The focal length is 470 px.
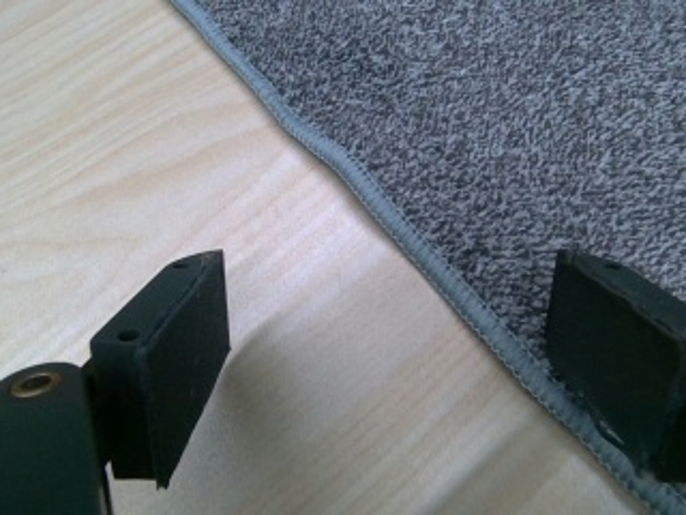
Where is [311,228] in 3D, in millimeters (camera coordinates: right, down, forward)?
(-8, -8, 123)

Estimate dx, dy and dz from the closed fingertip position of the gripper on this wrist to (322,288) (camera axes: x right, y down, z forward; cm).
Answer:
(-1.6, 0.0, 0.2)

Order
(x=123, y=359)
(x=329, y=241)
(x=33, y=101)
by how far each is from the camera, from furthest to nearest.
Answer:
(x=33, y=101)
(x=329, y=241)
(x=123, y=359)

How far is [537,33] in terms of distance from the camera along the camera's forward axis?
0.482 feet

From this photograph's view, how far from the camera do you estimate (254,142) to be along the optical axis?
0.138 meters

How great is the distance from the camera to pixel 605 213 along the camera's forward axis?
104 millimetres

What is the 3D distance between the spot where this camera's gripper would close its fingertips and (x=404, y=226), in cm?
1.8

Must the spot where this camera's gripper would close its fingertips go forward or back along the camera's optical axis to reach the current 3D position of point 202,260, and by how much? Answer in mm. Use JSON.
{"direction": "back", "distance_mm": 26}

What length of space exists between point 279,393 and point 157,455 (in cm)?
4.2

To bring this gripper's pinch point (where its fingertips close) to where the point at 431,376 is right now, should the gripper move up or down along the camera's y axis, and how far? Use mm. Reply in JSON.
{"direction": "down", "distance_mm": 19}

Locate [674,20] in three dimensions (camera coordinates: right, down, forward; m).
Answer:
(0.104, -0.075, 0.144)

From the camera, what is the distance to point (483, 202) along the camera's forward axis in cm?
12.2

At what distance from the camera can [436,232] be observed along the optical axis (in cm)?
11.9

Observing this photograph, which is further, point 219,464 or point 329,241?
point 329,241

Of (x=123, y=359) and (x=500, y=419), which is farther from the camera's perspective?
(x=500, y=419)

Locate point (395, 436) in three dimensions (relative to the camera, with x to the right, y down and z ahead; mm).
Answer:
(11, 38, 99)

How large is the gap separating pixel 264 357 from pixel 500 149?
0.084 meters

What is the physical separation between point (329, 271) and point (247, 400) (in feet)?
0.118

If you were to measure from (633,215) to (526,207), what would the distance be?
0.024 meters

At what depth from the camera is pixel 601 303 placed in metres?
0.077

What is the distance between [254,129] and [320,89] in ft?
0.081

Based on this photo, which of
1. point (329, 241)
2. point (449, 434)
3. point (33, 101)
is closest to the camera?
point (449, 434)

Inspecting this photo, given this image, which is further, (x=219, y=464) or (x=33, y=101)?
(x=33, y=101)

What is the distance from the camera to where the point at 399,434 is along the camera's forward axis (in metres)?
0.099

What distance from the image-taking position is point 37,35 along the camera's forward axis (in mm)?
171

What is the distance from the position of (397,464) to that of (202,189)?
88 mm

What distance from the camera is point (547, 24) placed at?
0.486 ft
